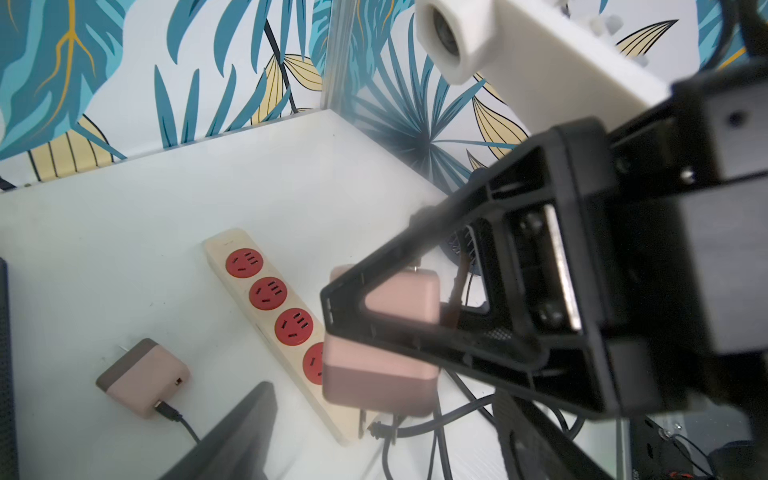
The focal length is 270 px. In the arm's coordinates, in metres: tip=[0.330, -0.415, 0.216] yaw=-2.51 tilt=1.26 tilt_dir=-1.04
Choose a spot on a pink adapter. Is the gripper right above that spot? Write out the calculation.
Pink adapter: at (374, 378)
Where the gripper would land: (383, 391)
Error right in the picture: about -0.005 m
Error up in the picture: about 0.001 m
Picture right, in the arm's axes = (cos(yaw), sin(yaw)) = (cos(-2.51), sin(-2.51)) = (-0.807, -0.590)
Picture up, in the arm's axes = (-sin(yaw), cos(yaw)) = (0.590, -0.807)
Move = error right * picture right + error up * picture up = -0.005 * (-0.807, -0.590) + 0.001 * (0.590, -0.807) = (0.005, 0.002) m
New position = tip + move = (0.330, -0.415) + (0.005, 0.002) = (0.335, -0.413) m
Length of the move = sqrt(0.005^2 + 0.002^2) = 0.005 m
Lined up (within 0.02 m)? 0.005 < 0.02, so yes
